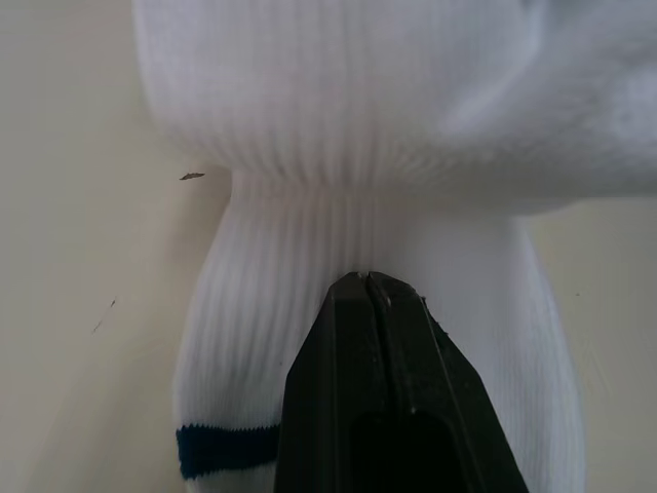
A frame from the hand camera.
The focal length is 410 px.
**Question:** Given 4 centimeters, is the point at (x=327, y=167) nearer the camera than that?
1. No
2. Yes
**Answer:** 1.

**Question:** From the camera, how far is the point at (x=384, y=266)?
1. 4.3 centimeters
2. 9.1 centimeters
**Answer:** 2.

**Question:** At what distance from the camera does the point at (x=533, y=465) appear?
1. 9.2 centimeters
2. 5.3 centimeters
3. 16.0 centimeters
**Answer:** 1.

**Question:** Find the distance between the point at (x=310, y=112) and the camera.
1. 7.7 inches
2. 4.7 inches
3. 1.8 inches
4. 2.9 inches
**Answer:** 4.

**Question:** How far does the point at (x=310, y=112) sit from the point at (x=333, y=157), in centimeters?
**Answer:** 1.1 centimeters

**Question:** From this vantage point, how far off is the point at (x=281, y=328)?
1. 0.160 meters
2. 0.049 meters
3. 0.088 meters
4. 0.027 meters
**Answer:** 3.

